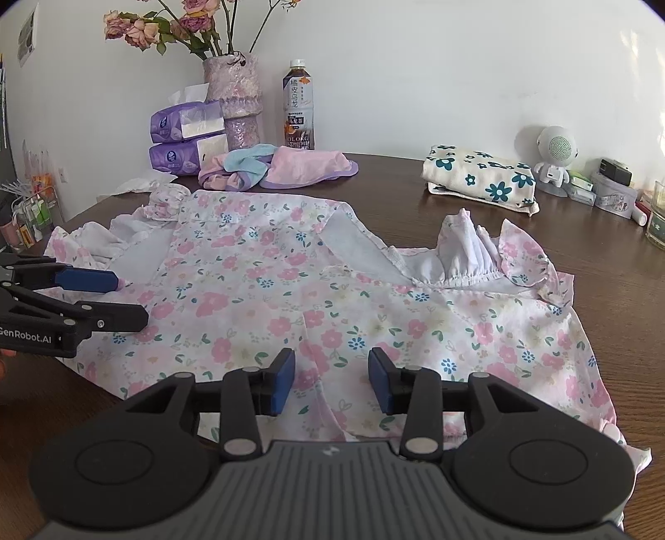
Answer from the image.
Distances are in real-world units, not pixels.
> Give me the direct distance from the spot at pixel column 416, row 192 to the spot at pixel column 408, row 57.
~13.0 inches
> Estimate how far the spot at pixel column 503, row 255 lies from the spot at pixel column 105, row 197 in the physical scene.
~55.8 inches
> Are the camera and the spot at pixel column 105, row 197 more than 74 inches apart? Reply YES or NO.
NO
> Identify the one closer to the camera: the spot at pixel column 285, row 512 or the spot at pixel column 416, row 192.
the spot at pixel column 285, row 512
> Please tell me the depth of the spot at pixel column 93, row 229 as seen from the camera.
~11.4 inches
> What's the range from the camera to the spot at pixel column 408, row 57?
~19.3 inches
